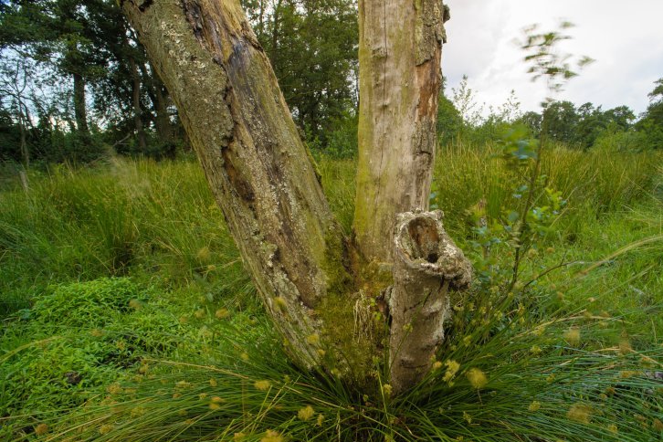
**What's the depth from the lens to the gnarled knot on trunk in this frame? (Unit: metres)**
0.956 m or so.

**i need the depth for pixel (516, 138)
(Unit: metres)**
About 0.991 m.

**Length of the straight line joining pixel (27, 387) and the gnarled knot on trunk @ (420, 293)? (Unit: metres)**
That's roughly 1.396 m.

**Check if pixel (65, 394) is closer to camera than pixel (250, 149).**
Nope.

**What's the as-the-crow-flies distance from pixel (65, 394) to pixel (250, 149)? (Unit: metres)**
It comes to 1.058 m.

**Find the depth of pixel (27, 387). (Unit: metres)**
Maybe 1.392 m.

